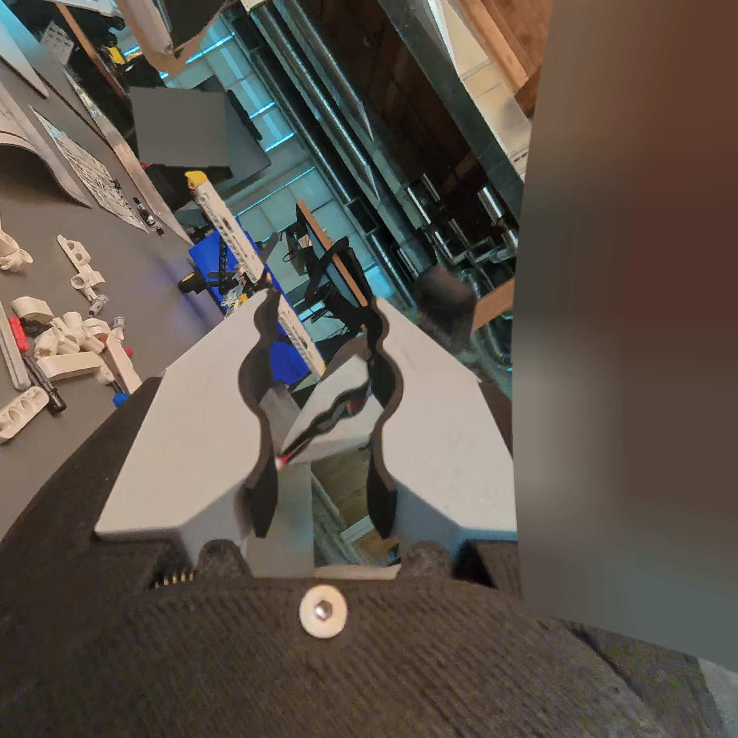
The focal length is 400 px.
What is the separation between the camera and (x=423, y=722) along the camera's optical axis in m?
0.05

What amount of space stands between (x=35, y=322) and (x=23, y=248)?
0.06 metres

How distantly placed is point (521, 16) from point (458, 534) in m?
4.07

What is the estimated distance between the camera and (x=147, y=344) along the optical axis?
265mm

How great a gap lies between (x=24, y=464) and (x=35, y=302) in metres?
0.07

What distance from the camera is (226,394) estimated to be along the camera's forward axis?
0.09 metres

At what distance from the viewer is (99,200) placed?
0.35 meters

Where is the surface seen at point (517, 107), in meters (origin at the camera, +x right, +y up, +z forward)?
(0.993, 1.790, 2.713)

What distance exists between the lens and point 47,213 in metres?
0.23

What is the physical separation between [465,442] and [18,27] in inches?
29.66

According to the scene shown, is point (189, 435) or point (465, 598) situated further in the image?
point (189, 435)

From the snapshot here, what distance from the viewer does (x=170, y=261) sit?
495 millimetres

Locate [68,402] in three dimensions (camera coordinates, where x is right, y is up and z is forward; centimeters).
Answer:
(-12.1, -1.3, 15.1)

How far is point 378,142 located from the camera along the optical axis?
187.21 inches

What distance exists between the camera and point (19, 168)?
0.22 metres

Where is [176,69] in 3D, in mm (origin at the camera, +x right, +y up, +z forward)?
(-232, 361, 435)

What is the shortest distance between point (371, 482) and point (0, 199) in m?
0.24

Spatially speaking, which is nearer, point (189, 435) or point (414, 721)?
point (414, 721)

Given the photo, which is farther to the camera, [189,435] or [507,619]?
[189,435]

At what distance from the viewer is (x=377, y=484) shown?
7.9cm
